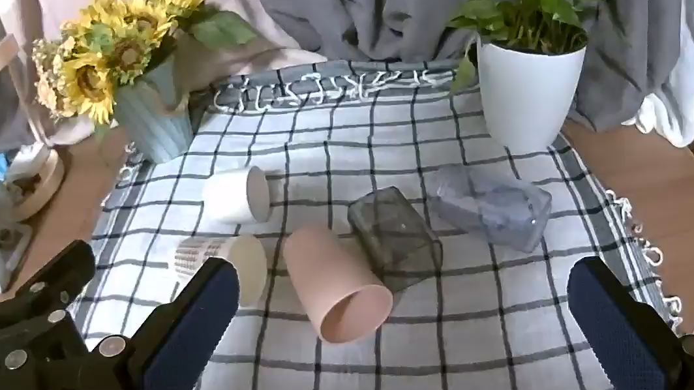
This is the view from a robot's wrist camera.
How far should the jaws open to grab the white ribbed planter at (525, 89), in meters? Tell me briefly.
Best guess: 0.119 metres.

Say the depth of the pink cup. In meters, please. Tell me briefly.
About 0.358 metres from the camera.

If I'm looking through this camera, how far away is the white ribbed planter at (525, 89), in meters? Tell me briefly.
The camera is 0.458 metres from the white ribbed planter at (525, 89).

